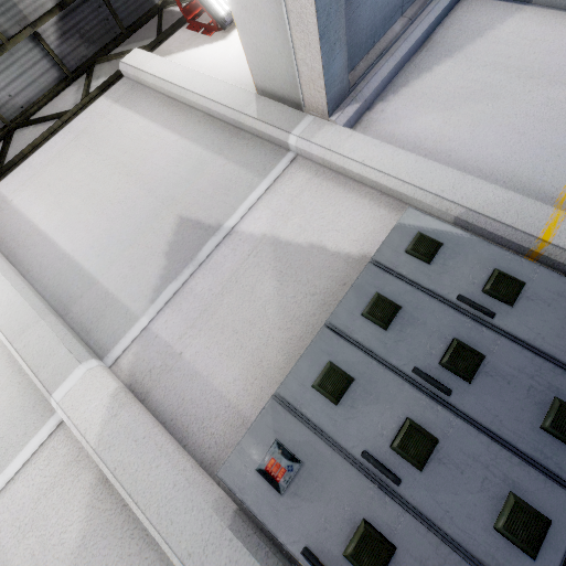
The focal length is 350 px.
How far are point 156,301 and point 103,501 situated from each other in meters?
1.94

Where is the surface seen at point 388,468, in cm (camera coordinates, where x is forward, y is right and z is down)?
(249, 73, 126)

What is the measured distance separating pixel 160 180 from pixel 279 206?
1871 mm

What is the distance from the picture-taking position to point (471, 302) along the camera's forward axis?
276cm

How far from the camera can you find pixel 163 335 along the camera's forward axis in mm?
3970

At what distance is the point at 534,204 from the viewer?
11.2 ft

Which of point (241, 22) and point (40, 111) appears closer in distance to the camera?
point (241, 22)

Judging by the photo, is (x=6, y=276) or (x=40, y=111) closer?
(x=6, y=276)

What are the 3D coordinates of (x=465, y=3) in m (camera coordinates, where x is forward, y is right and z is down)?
(5.14, 2.85, -4.37)

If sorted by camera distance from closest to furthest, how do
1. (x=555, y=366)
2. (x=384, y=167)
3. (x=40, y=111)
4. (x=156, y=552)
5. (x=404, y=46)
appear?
1. (x=555, y=366)
2. (x=156, y=552)
3. (x=384, y=167)
4. (x=404, y=46)
5. (x=40, y=111)

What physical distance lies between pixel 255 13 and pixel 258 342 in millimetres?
3716

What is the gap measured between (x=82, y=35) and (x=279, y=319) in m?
6.76

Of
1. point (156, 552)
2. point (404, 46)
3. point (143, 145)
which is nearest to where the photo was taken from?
point (156, 552)

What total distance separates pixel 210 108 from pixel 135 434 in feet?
14.4

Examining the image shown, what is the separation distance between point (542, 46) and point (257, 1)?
388 cm

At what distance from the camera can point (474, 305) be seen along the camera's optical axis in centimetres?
275

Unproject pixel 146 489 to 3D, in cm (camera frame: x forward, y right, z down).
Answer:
(317, -116, 174)

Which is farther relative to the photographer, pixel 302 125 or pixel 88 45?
pixel 88 45

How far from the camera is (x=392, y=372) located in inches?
107

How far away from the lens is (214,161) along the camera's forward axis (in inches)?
192

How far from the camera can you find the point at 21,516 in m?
3.54

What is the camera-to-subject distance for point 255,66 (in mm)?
4638

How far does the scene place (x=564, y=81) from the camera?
419cm
